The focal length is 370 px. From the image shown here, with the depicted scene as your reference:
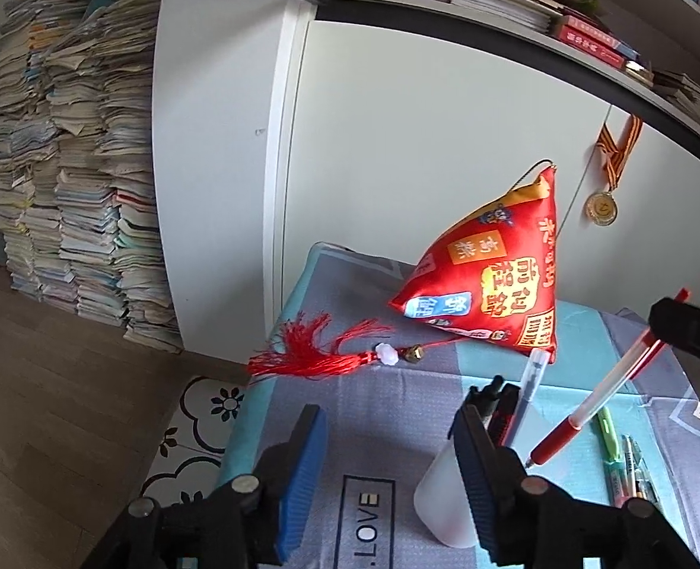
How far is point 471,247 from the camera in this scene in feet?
1.018

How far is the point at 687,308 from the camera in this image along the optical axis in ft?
0.314

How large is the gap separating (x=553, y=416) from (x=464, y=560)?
17.9 centimetres

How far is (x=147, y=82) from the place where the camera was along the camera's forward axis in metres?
0.557

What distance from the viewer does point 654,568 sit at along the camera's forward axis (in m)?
0.034

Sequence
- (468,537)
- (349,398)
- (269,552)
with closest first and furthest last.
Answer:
1. (269,552)
2. (468,537)
3. (349,398)

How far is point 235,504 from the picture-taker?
6.8cm

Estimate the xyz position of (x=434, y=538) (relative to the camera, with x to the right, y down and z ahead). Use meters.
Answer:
(0.055, 0.176, 0.204)

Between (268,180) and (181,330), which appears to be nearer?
(268,180)

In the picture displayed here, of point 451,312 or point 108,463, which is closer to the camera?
point 451,312

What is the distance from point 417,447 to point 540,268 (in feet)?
0.649

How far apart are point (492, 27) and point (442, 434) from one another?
595 millimetres

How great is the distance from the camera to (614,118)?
46.8 cm

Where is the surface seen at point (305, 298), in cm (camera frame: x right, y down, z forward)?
(-4.8, 1.5, 39.7)

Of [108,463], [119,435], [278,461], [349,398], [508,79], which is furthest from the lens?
[119,435]

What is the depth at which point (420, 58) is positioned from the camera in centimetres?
49.1

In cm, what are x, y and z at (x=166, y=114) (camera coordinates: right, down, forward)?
(-32.7, -30.1, 53.0)

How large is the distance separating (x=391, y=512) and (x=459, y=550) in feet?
0.191

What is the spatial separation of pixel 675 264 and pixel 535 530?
0.890 m

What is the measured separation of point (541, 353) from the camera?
0.193 metres

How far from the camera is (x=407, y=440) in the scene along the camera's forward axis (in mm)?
271

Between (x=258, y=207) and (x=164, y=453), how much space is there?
0.594 m

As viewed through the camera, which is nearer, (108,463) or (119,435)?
(108,463)
